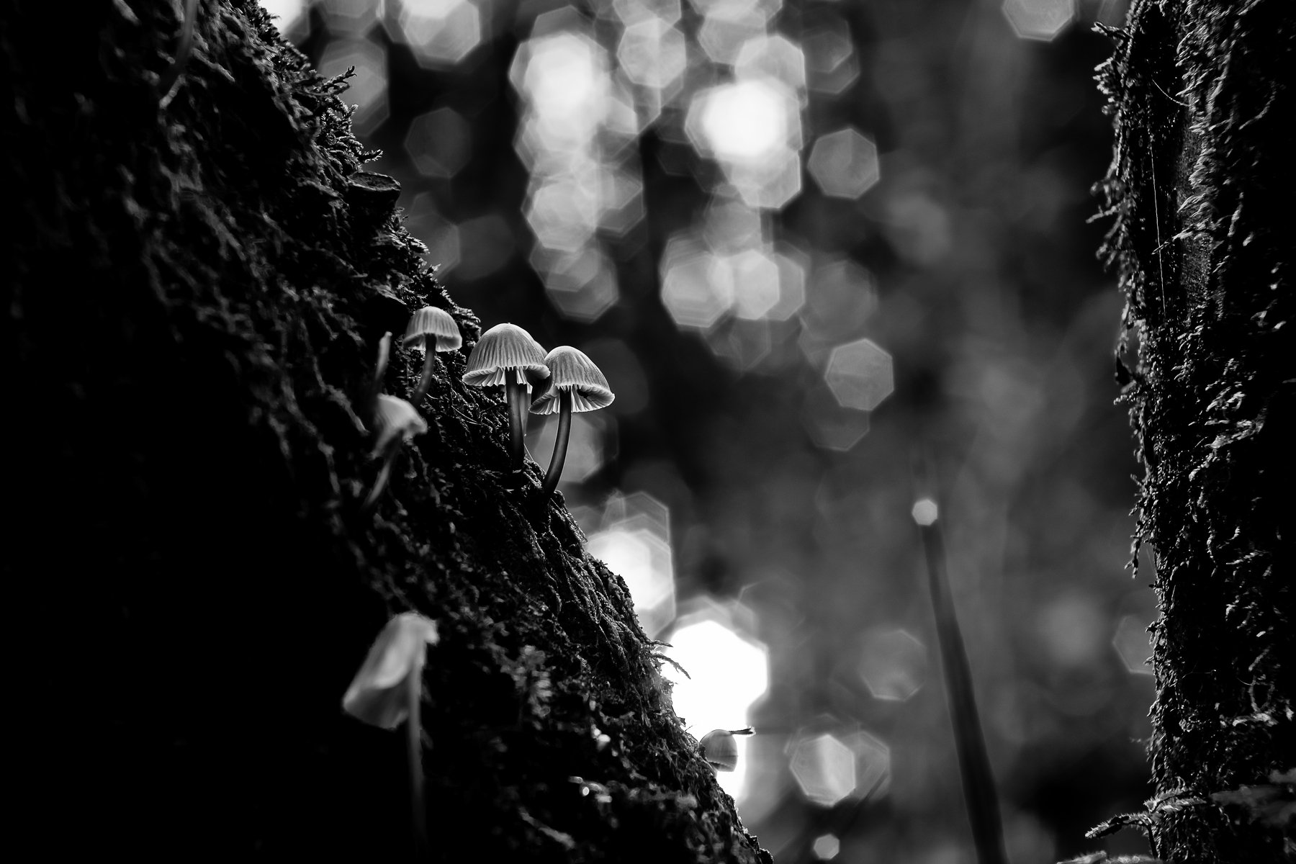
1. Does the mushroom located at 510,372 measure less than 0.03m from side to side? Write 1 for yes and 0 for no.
1
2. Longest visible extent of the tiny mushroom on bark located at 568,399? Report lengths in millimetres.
Somewhere around 24mm.
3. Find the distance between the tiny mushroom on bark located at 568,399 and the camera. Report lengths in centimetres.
Looks like 14.3cm.
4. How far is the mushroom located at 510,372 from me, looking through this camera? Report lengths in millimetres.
It's about 130mm away.
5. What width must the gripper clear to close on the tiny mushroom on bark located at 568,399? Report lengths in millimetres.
I'd put it at 11mm.
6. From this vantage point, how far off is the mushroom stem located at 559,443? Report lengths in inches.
It's 5.3in away.
